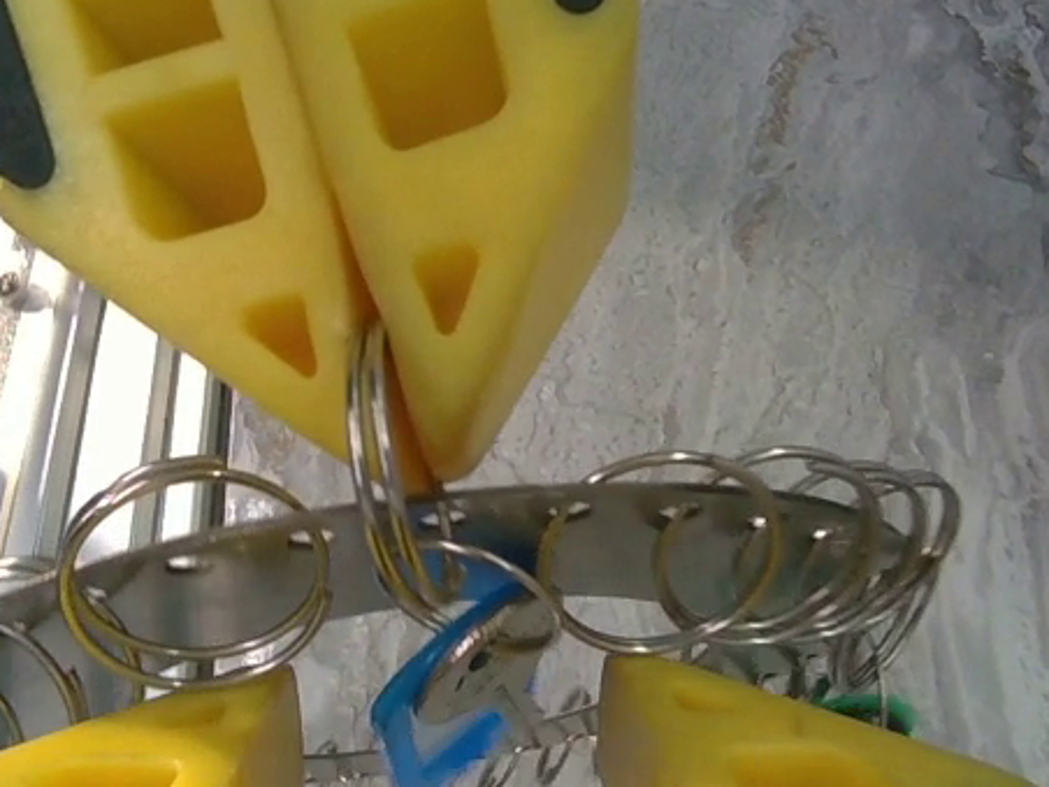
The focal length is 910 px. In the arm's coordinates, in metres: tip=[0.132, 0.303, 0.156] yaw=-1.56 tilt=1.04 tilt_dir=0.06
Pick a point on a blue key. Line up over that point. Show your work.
Blue key: at (435, 713)
Spot straight below the gripper: (452, 704)
Gap right in the picture ≈ -0.002 m
Gap up in the picture ≈ -0.001 m
Picture right, in the arm's axes = (cos(yaw), sin(yaw)) = (cos(-1.56), sin(-1.56)) = (0.011, -1.000)
Picture up, in the arm's axes = (-sin(yaw), cos(yaw)) = (1.000, 0.011)
Move = gap right × picture right + gap up × picture up = -0.002 × (0.011, -1.000) + (-0.001) × (1.000, 0.011) = (-0.001, 0.002) m
New position = tip + move = (0.132, 0.303) + (-0.001, 0.002) = (0.131, 0.305) m
Length of the move = √((-0.001)² + 0.002²) = 0.002 m
Lined up already (within 0.02 m)? 0.002 < 0.02, so yes
